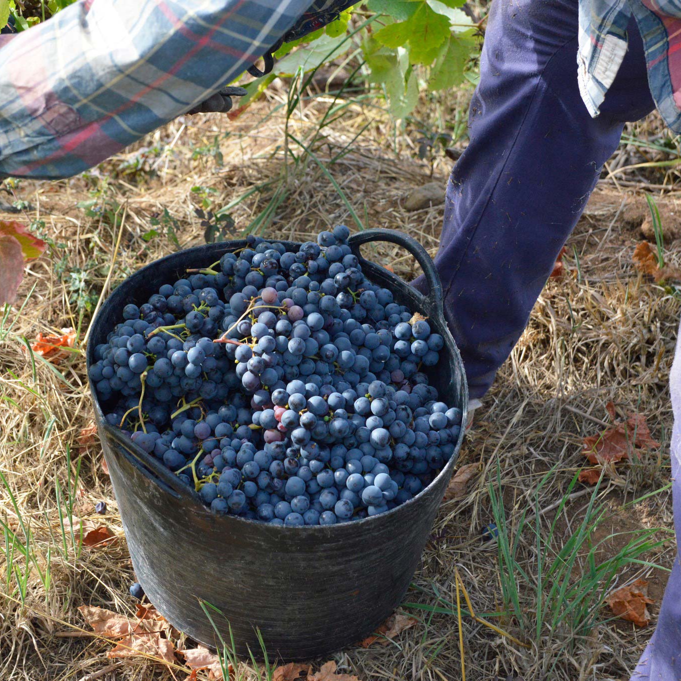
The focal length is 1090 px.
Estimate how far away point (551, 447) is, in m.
1.401
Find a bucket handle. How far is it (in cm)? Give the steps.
Location: (417, 254)
Opposite edges: (364, 229), (444, 307)
Span in pixels = sqrt((444 - 364)^2 + (307 - 229)^2) = 112 px
True span: about 11.6 cm
Depth = focal length * true span / span in pixels = 1090 * 11.6 / 112 = 112.9 cm
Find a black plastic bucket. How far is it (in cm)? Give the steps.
Location: (263, 555)
Opposite edges: (257, 656), (297, 245)
Span in pixels = sqrt((297 - 257)^2 + (656 - 245)^2) = 413 px
True span: about 39.4 cm
Depth = focal length * true span / span in pixels = 1090 * 39.4 / 413 = 104.0 cm
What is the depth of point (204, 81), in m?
0.848
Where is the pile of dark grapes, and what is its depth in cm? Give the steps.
Location: (280, 385)
Opposite edges: (98, 345), (458, 428)
Span in pixels = sqrt((458 - 98)^2 + (428 - 345)^2) = 369 px
True span: about 35.5 cm
Depth = focal length * true span / span in pixels = 1090 * 35.5 / 369 = 104.9 cm
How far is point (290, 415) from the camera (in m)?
1.010
